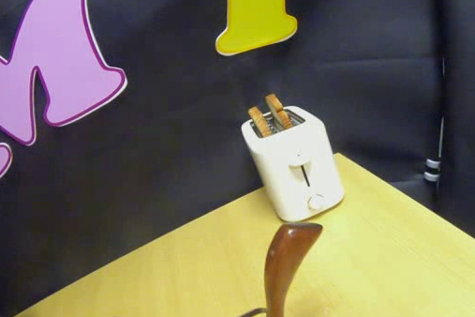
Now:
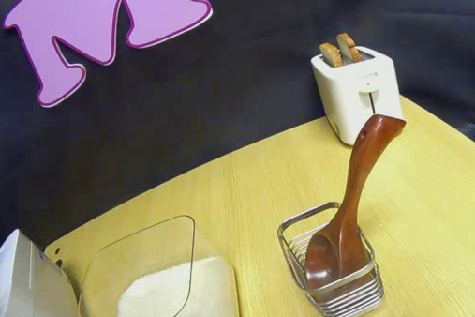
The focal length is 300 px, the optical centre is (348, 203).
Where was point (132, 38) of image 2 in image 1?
[50, 116]
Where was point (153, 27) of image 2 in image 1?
[68, 102]
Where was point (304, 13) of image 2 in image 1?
[228, 73]
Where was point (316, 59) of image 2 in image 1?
[245, 126]
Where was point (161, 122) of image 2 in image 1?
[94, 203]
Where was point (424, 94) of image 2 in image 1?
[365, 149]
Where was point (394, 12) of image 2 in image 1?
[325, 62]
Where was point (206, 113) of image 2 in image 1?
[137, 191]
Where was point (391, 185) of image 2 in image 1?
[333, 267]
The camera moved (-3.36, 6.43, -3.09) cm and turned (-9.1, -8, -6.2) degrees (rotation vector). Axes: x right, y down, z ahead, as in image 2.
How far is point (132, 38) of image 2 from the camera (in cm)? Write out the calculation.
Same point in image 1: (50, 116)
Lens distortion: too large to triangulate
Estimated depth ~ 32.0 cm
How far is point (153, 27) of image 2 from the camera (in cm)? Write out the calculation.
Same point in image 1: (68, 102)
Lens distortion: too large to triangulate
Estimated depth ~ 32.7 cm
